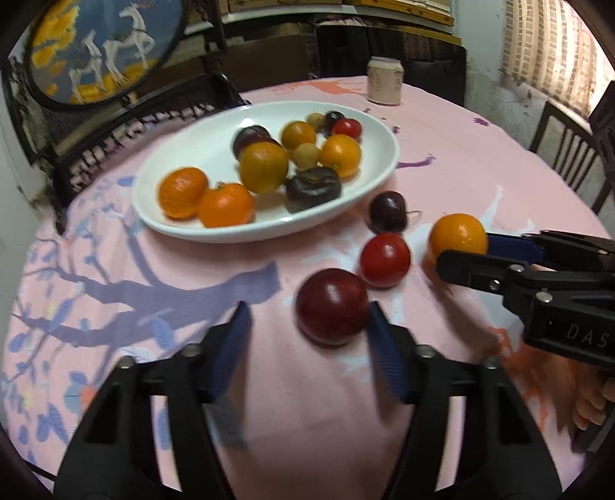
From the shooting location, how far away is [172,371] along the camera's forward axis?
2.37 inches

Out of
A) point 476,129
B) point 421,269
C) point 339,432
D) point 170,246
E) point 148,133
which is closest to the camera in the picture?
point 339,432

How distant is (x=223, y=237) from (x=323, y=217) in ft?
0.188

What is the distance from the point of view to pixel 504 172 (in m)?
0.207

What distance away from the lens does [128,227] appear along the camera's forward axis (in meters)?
0.186

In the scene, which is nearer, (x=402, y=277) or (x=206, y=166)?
(x=402, y=277)

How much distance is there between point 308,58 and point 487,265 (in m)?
1.169

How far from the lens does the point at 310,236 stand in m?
0.163

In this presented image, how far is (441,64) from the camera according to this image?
3.613 feet

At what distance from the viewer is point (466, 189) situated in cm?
19.0

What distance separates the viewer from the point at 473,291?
124mm

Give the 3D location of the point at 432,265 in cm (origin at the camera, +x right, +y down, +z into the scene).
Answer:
(8.4, 1.4, 14.2)

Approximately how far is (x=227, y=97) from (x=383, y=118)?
273 mm

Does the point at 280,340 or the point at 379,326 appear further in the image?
the point at 280,340

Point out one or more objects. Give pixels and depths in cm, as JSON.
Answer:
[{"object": "dark red plum", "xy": [333, 306], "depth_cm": 9.8}, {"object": "white plate", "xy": [384, 169], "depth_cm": 16.0}]

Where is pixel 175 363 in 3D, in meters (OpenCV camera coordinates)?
(-0.045, 0.041, 0.064)

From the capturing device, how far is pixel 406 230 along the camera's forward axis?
0.163m
